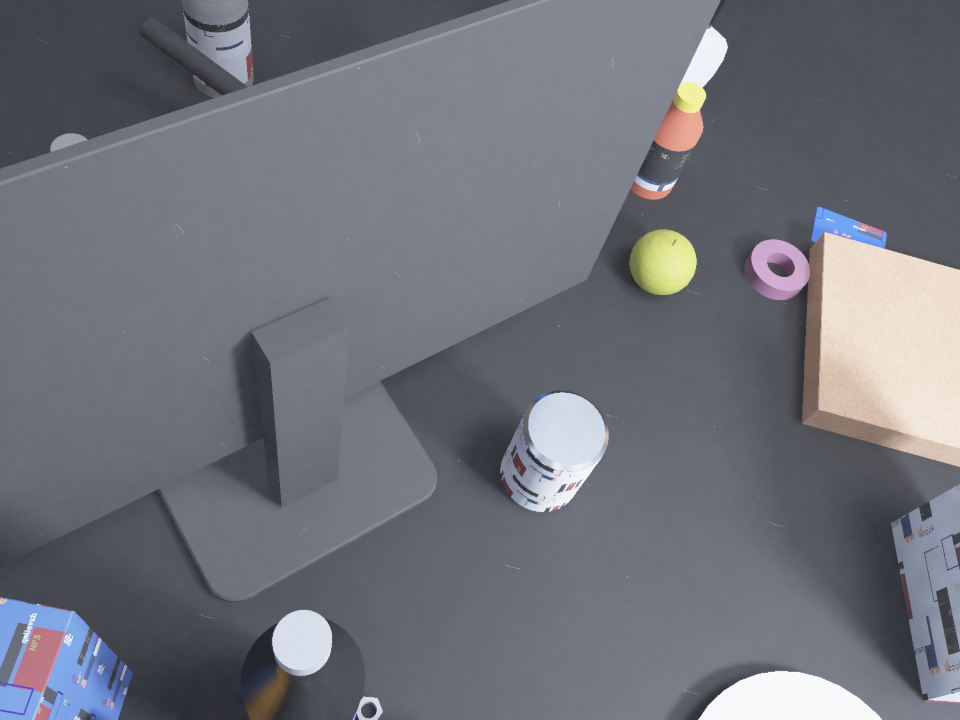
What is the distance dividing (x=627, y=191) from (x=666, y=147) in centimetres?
27.1

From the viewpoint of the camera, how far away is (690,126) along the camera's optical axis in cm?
95.6

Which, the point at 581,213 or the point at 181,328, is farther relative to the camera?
the point at 581,213

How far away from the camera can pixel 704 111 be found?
1.13 metres

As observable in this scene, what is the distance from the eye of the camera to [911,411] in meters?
0.92

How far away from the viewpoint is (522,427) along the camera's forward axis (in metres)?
0.77

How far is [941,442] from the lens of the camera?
0.91m

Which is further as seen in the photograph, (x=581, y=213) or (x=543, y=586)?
(x=543, y=586)

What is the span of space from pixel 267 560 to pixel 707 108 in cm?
74.9

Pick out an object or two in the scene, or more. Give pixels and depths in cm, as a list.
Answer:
- bottle [303,671]: 46.9 cm
- can [553,450]: 75.7 cm

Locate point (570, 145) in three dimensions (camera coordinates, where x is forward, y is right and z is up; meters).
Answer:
(0.613, 0.060, 0.142)

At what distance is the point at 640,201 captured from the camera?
104.2cm

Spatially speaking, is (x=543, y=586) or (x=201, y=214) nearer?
(x=201, y=214)

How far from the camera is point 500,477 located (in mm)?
857

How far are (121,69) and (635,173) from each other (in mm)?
620

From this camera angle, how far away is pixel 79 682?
0.59 meters

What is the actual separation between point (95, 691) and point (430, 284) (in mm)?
363

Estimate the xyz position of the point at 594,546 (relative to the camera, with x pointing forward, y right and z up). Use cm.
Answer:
(84.0, 10.4, -17.0)
